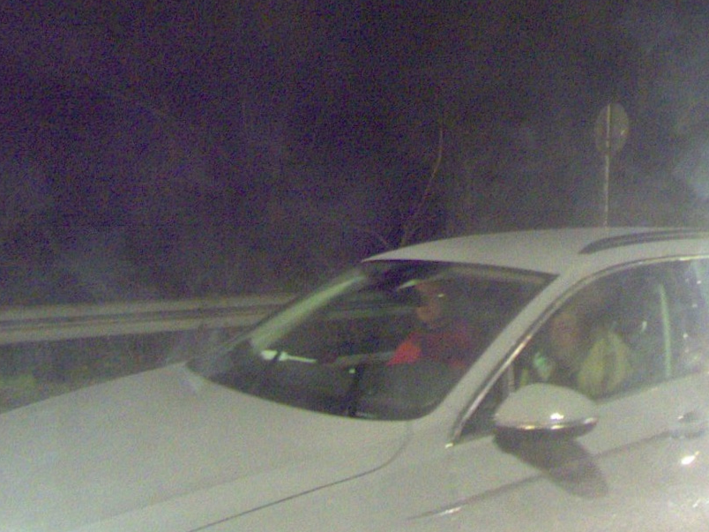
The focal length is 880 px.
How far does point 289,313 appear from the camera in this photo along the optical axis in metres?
3.59

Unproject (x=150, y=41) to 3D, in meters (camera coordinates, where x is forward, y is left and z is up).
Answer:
(13.98, 3.11, 3.36)

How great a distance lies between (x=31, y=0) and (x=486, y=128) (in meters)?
7.90

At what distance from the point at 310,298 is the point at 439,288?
53cm

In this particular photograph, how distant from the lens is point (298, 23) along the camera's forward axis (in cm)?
1677

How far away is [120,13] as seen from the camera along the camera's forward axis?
15.5m

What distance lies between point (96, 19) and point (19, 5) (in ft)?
5.14

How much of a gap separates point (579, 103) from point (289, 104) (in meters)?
8.68

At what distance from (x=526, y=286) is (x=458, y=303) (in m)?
0.66

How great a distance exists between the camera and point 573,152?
2308 centimetres

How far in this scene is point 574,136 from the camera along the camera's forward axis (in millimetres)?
22810

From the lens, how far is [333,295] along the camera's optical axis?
11.7ft

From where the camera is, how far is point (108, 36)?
15559mm

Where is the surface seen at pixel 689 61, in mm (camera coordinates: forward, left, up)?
(21990, -8865, 5190)

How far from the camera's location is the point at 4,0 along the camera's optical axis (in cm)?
1449

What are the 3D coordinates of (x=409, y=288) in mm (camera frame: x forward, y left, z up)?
(3030, -199, -74)

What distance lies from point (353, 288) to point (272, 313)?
1.51 ft

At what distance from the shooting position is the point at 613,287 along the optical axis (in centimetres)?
305
